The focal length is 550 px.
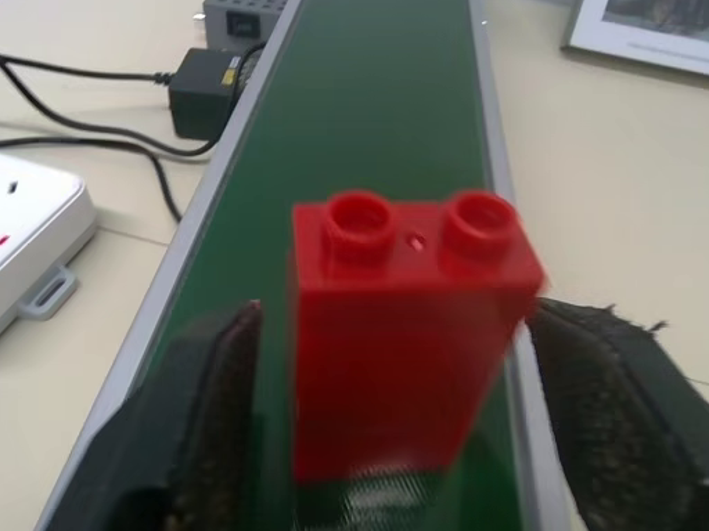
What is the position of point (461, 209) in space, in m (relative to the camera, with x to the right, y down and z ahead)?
(0.016, -0.008, 0.081)

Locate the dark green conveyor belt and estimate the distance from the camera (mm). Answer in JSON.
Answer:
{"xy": [377, 85], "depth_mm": 220}

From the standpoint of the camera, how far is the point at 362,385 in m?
0.091

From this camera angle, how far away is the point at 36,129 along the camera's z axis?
29.9cm

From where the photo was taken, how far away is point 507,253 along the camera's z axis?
78 millimetres

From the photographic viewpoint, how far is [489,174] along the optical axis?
18.4 cm

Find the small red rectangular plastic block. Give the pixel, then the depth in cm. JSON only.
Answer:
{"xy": [406, 327], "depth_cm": 8.2}

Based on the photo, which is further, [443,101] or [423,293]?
[443,101]

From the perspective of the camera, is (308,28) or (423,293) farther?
(308,28)

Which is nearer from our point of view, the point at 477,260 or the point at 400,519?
the point at 477,260

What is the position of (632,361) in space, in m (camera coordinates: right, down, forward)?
(0.037, 0.013, 0.073)

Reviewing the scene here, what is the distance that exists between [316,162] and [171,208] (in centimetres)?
11.2

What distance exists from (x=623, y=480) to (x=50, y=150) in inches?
12.07

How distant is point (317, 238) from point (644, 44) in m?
0.423

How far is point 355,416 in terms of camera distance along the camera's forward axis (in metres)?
0.098

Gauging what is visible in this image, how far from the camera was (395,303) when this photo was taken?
79 millimetres

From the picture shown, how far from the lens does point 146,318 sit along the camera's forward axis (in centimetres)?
12.9

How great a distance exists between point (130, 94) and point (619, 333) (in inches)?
12.90

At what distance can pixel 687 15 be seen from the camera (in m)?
0.395
